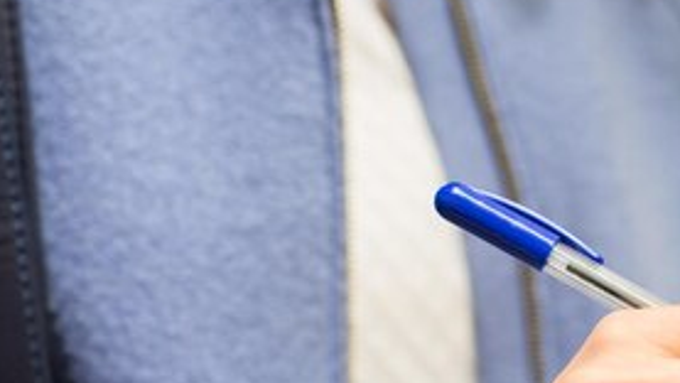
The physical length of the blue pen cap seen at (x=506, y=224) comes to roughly 40 mm.
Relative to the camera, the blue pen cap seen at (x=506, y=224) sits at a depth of 425 mm.
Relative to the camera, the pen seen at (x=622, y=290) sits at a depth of 430 mm.
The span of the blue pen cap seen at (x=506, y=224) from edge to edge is 11 mm.
